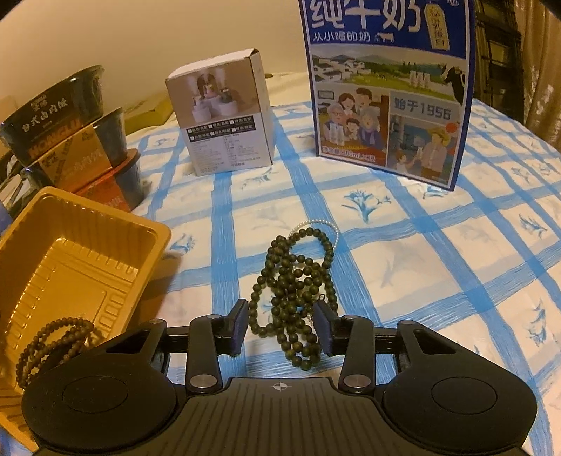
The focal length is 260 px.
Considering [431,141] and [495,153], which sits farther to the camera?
[495,153]

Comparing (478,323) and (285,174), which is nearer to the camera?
(478,323)

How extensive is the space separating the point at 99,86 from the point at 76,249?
252mm

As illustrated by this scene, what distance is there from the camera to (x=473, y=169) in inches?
13.04

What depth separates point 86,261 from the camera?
0.266 metres

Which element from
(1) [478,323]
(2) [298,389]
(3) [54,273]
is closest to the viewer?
(2) [298,389]

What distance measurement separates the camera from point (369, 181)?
1.109ft

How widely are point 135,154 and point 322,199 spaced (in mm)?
314

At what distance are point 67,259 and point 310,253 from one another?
0.307 meters

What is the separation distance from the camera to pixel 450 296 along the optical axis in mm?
199

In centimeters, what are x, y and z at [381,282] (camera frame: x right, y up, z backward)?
(9.3, -3.6, -22.6)

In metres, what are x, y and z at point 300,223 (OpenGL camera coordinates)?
(0.024, 0.022, -0.300)

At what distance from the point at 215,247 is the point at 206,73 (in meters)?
0.243

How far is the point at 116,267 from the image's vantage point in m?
0.275

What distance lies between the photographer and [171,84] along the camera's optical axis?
12.27 inches

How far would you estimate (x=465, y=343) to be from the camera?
16.5cm

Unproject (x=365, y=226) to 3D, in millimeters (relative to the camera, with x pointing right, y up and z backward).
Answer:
(96, 18, -281)

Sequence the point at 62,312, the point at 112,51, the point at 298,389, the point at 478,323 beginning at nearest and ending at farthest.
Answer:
1. the point at 298,389
2. the point at 478,323
3. the point at 62,312
4. the point at 112,51

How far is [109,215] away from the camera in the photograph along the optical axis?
0.249 m

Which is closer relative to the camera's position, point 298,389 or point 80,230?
point 298,389

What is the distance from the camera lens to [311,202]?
0.324 m

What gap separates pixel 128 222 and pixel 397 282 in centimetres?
28.1

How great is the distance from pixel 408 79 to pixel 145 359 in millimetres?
354
